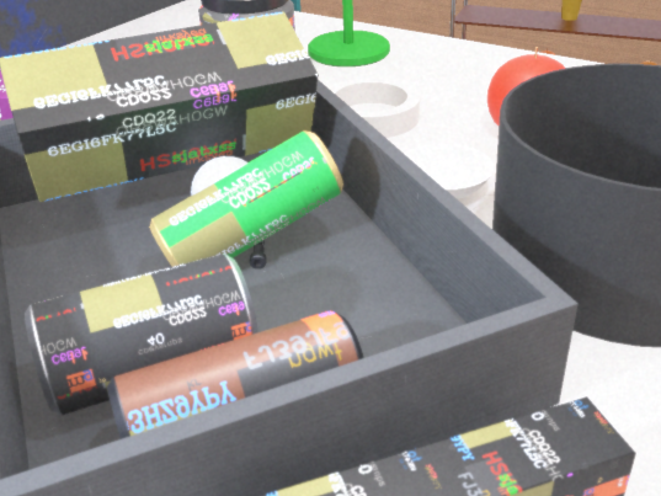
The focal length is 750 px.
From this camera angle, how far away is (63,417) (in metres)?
0.44

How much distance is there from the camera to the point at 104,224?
616 millimetres

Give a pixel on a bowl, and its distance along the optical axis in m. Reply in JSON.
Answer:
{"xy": [453, 166], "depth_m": 0.665}

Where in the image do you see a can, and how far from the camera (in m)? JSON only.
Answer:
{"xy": [250, 202], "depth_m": 0.516}

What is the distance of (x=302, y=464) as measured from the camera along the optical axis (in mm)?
370

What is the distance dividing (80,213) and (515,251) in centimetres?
37.5

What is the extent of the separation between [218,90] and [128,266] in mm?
148

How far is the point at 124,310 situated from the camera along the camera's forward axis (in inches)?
16.53

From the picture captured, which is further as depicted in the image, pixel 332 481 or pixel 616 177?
pixel 616 177

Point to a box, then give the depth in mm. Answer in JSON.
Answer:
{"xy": [158, 101], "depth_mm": 526}

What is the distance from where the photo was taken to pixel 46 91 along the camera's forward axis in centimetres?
51.8

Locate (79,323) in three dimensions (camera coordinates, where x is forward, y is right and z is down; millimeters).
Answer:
(412, -137, 41)

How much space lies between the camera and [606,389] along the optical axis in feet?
1.46

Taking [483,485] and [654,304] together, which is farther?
[654,304]

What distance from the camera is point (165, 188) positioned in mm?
662

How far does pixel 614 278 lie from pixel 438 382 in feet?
0.48

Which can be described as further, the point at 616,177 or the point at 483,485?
the point at 616,177

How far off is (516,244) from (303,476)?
0.723 ft

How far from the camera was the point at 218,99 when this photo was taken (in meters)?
0.54

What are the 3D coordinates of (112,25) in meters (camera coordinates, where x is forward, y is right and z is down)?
(1.055, -0.306, -0.313)
